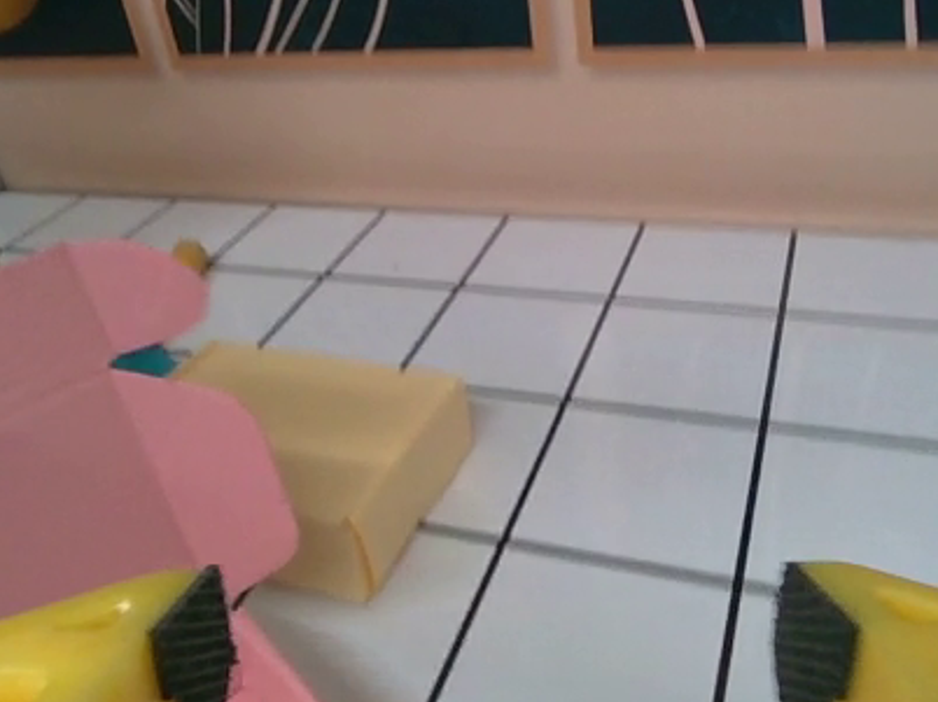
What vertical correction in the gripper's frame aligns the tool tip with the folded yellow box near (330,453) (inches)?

7.0in down.

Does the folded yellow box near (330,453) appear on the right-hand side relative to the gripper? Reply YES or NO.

NO

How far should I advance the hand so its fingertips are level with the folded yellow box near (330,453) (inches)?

Approximately 10.2in.

